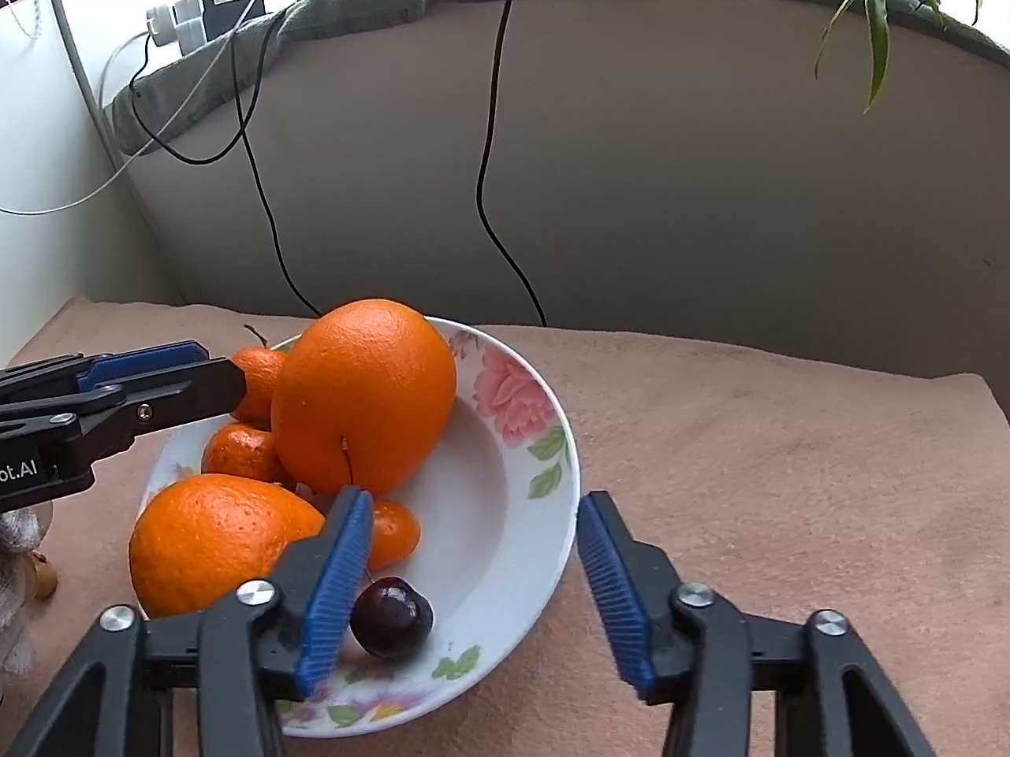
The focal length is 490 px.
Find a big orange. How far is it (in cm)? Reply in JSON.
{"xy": [367, 386], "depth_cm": 15.3}
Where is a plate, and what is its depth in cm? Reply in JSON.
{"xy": [494, 496], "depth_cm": 17.0}
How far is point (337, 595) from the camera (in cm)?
8.0
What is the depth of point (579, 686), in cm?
13.0
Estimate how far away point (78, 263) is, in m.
0.439
